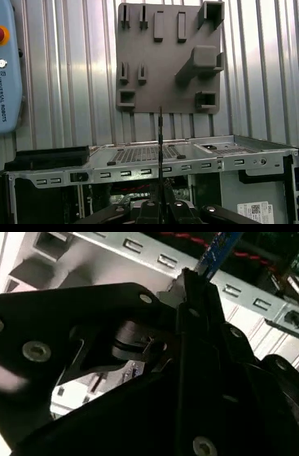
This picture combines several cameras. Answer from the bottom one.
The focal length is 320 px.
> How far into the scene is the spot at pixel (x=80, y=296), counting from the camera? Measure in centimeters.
around 10.1 cm
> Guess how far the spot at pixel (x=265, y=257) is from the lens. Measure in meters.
around 0.196 m
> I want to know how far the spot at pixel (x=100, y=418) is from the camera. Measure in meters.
around 0.072 m
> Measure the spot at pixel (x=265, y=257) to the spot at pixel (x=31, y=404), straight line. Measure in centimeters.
around 17.0 cm
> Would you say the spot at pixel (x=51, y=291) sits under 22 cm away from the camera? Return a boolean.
true
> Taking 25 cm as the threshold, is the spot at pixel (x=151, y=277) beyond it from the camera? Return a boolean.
true
